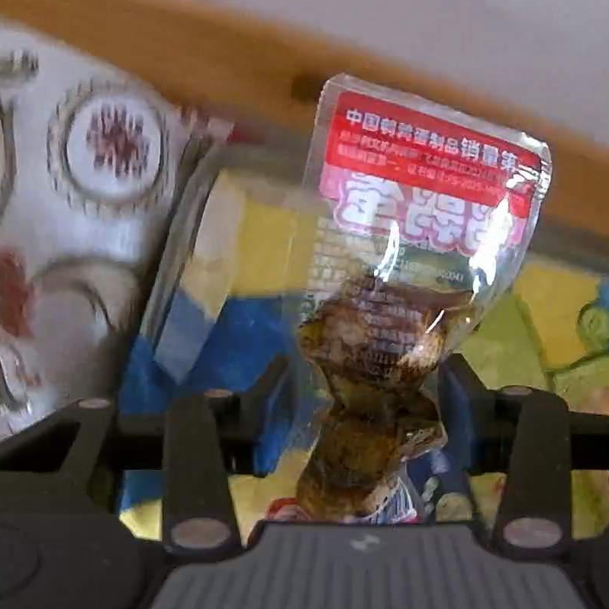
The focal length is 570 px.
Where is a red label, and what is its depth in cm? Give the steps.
Location: (377, 137)
Opposite edges: (424, 187), (443, 120)
Size in pixels = √((443 − 424)² + (187 − 120)²) = 70 px
Real size ≈ 1.7 cm
Depth = focal length × real size / size in pixels = 570 × 1.7 / 70 = 13.8 cm
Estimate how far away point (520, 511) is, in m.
0.061
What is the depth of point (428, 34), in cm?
36.7
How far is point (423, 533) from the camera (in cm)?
5.9
